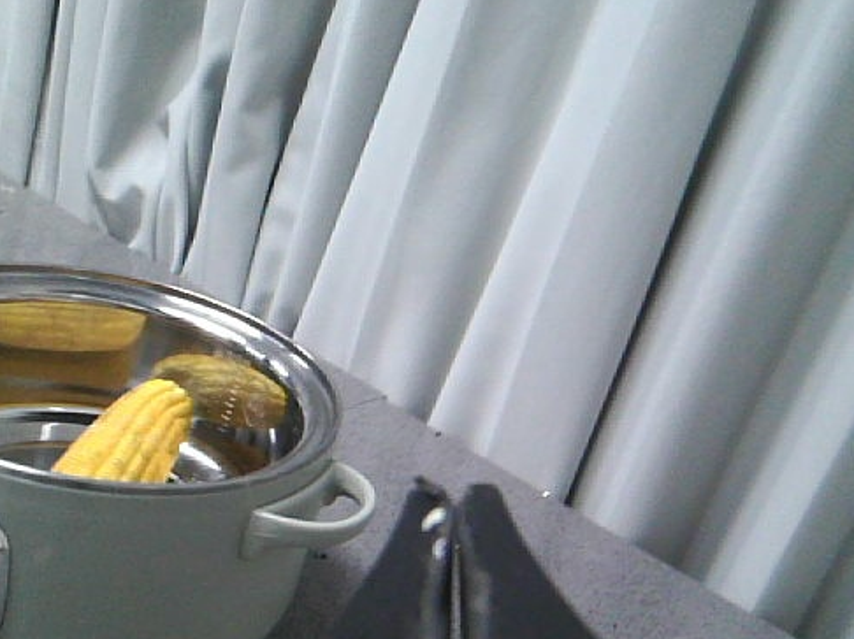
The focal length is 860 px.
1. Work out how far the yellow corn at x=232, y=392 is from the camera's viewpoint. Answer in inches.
21.0 inches
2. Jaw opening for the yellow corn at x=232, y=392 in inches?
1.6 inches
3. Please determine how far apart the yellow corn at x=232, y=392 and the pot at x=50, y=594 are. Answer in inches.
8.1 inches
